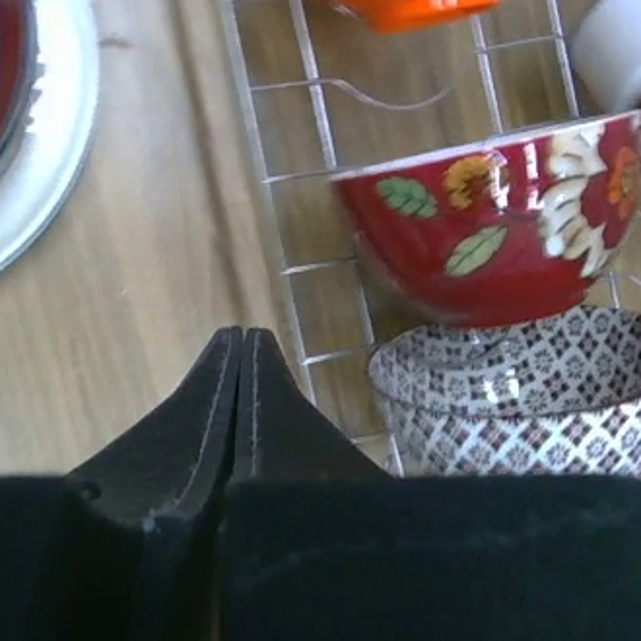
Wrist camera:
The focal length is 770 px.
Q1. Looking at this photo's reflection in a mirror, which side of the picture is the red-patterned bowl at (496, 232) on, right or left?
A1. Left

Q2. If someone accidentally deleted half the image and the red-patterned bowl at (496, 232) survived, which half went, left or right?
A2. Left

